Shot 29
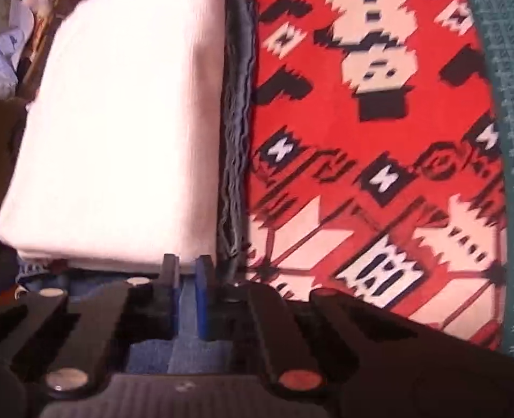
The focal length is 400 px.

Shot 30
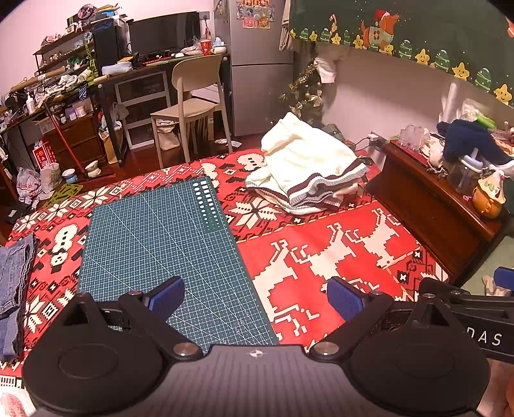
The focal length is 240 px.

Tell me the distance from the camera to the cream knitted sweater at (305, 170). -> 489 millimeters
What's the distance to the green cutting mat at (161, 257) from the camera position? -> 385 millimeters
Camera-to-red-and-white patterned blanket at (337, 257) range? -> 377 millimeters
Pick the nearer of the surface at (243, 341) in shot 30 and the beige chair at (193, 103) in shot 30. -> the surface at (243, 341) in shot 30
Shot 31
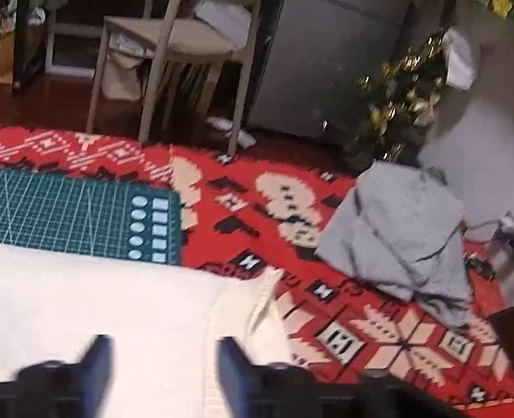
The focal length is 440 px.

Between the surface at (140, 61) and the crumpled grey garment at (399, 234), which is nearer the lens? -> the crumpled grey garment at (399, 234)
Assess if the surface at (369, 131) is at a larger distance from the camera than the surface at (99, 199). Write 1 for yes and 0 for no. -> 1
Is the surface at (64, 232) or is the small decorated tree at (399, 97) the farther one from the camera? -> the small decorated tree at (399, 97)
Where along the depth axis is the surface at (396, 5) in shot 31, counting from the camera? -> 1603 millimeters
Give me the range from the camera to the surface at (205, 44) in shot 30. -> 1346 millimeters
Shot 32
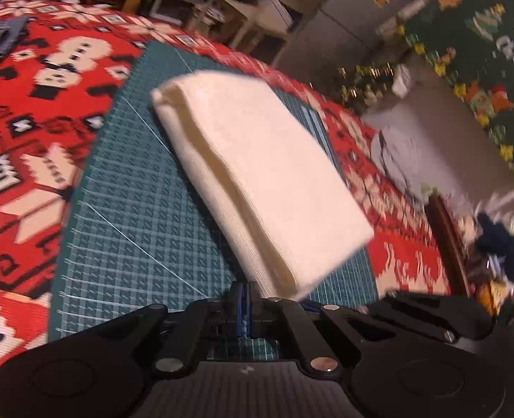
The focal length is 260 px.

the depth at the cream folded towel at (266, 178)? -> 189 millimeters
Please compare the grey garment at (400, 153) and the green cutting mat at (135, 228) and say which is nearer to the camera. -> the green cutting mat
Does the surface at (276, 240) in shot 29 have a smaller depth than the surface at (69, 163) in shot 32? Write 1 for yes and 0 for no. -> 0
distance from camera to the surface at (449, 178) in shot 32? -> 1048 millimeters
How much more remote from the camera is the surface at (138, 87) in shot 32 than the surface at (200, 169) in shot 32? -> 44 millimeters
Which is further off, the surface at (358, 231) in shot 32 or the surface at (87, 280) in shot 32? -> the surface at (358, 231) in shot 32
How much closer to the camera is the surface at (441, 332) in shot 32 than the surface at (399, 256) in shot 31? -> 278 millimeters
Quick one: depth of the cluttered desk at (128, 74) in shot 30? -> 1271 millimeters
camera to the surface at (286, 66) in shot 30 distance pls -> 1579 millimeters
